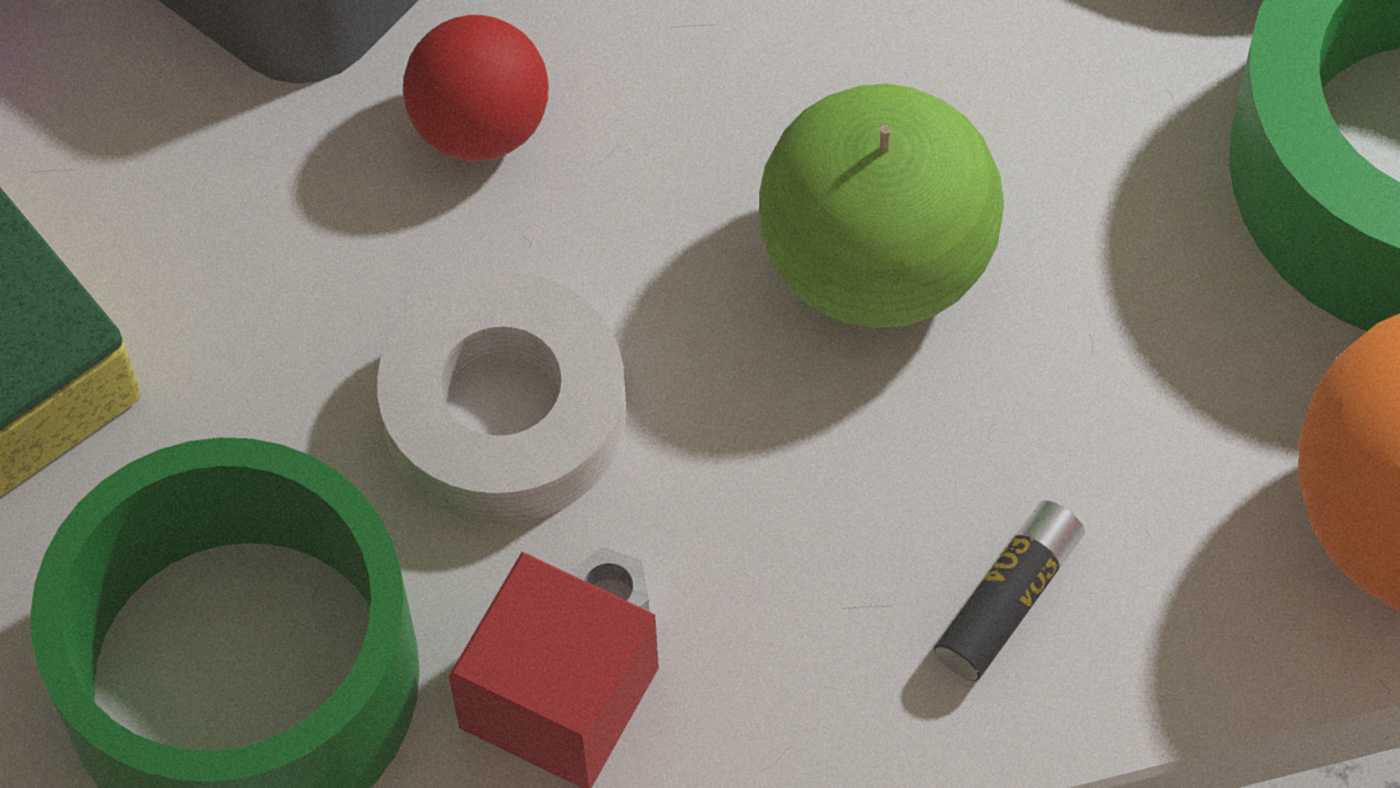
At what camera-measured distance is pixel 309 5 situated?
990 millimetres

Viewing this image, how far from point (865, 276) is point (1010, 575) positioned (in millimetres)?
85

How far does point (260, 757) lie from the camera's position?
0.884 metres

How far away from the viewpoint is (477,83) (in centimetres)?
97.9

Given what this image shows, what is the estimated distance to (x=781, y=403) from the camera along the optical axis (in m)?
0.978

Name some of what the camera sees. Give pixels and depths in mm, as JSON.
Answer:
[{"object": "cube", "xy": [555, 670], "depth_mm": 904}, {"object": "battery", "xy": [1009, 590], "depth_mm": 937}]

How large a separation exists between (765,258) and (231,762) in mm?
214

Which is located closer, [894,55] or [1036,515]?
[1036,515]

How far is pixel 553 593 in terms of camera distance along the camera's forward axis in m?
0.913

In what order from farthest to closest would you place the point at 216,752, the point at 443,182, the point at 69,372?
the point at 443,182, the point at 69,372, the point at 216,752

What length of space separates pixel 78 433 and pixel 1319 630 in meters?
0.329

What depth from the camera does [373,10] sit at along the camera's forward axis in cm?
101.6

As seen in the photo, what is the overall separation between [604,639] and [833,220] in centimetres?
12.5

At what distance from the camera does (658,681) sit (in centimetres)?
94.3

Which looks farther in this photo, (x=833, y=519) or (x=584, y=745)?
(x=833, y=519)

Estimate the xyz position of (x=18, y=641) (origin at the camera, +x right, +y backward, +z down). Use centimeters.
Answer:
(-17.7, -95.1, 6.4)

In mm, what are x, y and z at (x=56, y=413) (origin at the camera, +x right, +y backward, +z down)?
(-167, -954, 5)

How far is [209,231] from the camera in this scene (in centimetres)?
100.3
